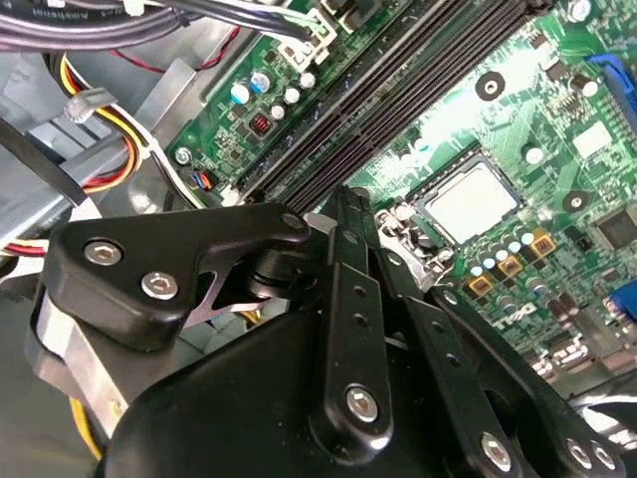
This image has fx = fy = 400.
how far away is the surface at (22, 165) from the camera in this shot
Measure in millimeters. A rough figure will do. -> 117 mm
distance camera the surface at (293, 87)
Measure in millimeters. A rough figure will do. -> 157 mm
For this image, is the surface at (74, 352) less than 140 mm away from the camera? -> Yes
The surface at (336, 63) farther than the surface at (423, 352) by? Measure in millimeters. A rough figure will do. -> 76 mm
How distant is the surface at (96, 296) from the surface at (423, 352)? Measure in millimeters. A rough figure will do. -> 66 mm
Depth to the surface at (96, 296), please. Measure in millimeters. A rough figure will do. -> 68 mm
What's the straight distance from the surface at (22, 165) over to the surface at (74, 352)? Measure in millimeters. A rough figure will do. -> 74 mm
